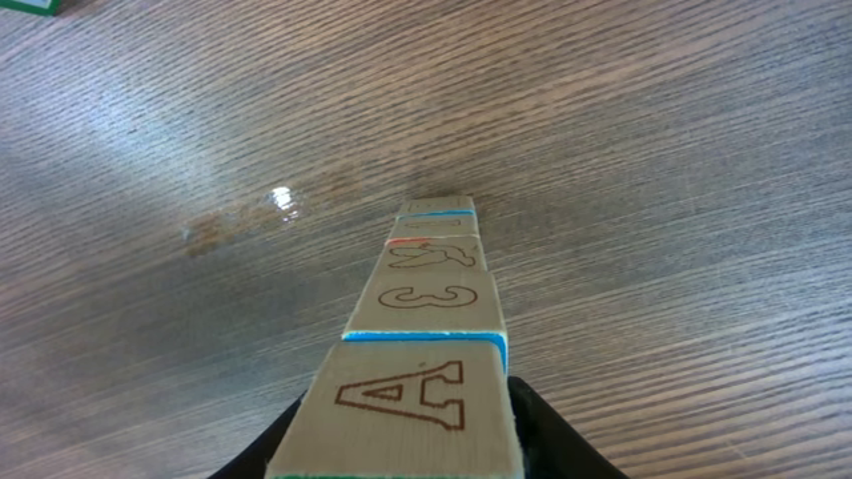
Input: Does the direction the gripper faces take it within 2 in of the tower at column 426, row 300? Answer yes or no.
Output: yes
